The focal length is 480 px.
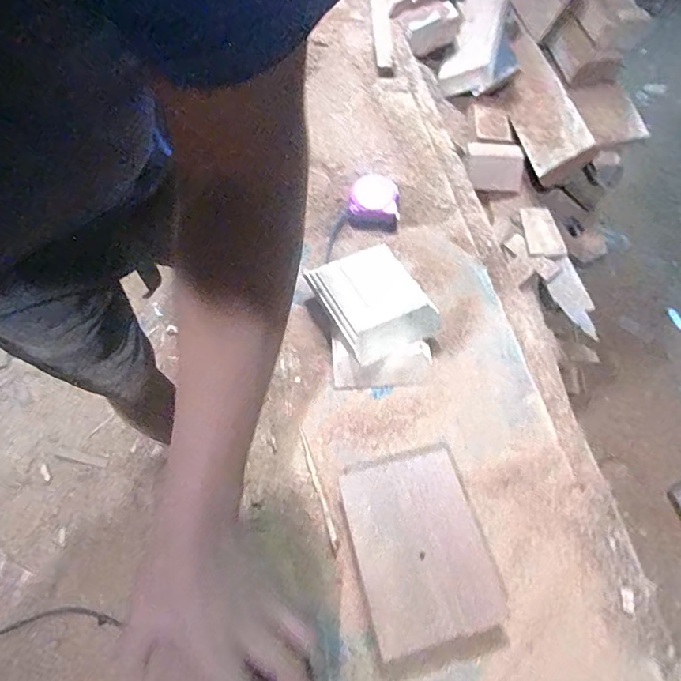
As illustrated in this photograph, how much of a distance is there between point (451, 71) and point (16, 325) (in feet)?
3.133

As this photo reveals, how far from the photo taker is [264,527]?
454 mm

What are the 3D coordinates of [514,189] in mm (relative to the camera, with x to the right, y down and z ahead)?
(347, -302, 958)

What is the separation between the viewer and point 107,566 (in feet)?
3.506

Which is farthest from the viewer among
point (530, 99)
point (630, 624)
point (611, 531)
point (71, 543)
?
point (71, 543)

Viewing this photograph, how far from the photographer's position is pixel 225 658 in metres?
0.315

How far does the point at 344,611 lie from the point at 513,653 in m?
0.144

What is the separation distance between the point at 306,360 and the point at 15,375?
3.736 feet

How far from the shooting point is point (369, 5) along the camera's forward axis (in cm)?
107.5

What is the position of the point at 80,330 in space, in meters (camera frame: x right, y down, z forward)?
(-0.323, -0.012, 0.599)

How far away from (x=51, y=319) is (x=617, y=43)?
1138mm

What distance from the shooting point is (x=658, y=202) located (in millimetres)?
1847

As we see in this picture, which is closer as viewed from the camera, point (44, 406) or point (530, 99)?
point (530, 99)

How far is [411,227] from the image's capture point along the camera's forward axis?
688 millimetres

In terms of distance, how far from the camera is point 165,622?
1.088 ft

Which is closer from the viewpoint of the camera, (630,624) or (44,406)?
(630,624)

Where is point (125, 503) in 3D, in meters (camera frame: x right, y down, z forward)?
(-0.505, 0.383, 1.128)

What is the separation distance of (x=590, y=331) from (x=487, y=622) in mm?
625

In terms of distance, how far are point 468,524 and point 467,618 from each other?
7.5 cm

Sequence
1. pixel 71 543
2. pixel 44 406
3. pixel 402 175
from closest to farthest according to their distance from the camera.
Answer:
pixel 402 175
pixel 71 543
pixel 44 406

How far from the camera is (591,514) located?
0.467m

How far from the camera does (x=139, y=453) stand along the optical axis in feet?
3.900

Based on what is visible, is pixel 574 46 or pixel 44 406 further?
pixel 44 406
